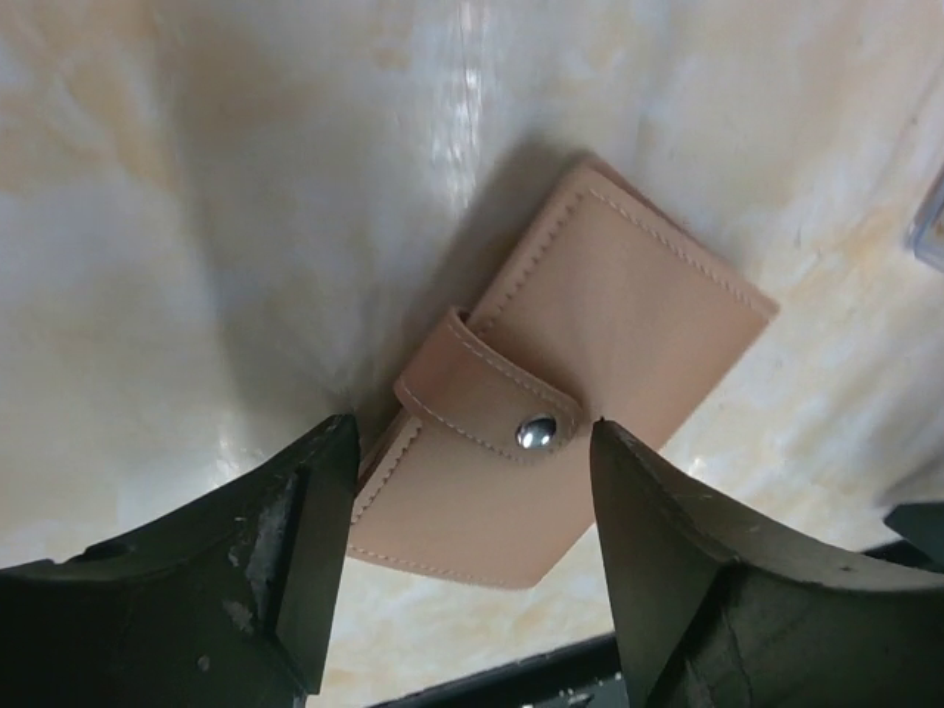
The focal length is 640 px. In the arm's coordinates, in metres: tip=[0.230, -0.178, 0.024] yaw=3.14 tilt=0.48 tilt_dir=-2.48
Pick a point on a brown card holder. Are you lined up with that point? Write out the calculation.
Brown card holder: at (612, 323)
Going straight down, the gripper lands at: (469, 436)
Offset right in the image ~ 0.031 m
Offset up in the image ~ 0.027 m
Image right, in the arm's axes = (cos(yaw), sin(yaw)) = (cos(3.14), sin(3.14)) = (-1.000, 0.002)
Image up, in the arm's axes = (-sin(yaw), cos(yaw)) = (-0.002, -1.000)
Move = offset right * image right + offset up * image up = 0.031 * (-1.000, 0.002) + 0.027 * (-0.002, -1.000) = (-0.031, -0.027) m
Goal = tip + move = (0.230, -0.178) + (-0.031, -0.027) = (0.199, -0.205) m
Length of the move = sqrt((-0.031)**2 + (-0.027)**2) = 0.041 m
Lined up (within 0.02 m)? 0.041 >= 0.02, so no
